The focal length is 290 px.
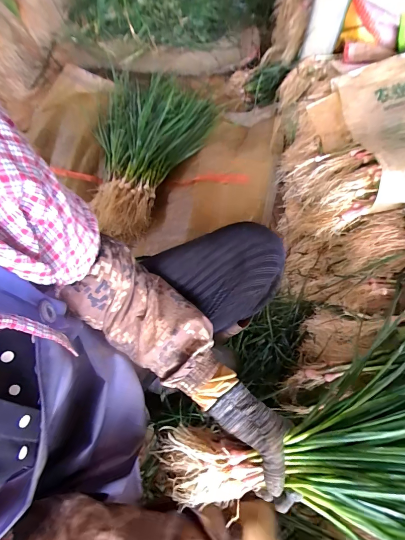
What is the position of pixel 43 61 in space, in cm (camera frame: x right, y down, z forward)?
(-64.8, -85.0, 119.8)

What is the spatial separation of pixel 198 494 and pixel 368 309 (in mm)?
471

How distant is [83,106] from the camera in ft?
3.039

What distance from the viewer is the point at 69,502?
0.303 metres

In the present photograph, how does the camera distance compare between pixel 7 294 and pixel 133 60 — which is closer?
pixel 7 294

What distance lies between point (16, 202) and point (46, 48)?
55.82 inches

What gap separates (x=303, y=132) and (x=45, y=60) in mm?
1116

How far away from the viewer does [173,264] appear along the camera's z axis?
431 mm

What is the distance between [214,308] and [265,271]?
0.088 m

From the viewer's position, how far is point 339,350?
1.895ft

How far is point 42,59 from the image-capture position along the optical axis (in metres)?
1.194

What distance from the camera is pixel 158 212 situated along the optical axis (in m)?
0.818

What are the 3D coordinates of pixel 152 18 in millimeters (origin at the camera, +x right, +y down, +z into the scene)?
(-218, -1092, 1280)

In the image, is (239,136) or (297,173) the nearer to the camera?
(297,173)

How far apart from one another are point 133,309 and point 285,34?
3.627 ft

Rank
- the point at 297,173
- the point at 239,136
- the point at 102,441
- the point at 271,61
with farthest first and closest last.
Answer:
the point at 271,61 > the point at 239,136 > the point at 297,173 > the point at 102,441

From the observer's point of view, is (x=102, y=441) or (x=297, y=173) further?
(x=297, y=173)

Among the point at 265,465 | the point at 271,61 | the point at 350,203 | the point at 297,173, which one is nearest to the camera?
the point at 265,465

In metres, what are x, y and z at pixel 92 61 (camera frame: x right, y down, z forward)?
(-0.455, -0.861, 1.213)

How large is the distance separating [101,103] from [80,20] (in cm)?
67.7

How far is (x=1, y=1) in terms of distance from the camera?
1035 millimetres

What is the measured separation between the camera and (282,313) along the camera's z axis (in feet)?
2.486

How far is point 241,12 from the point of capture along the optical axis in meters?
1.470
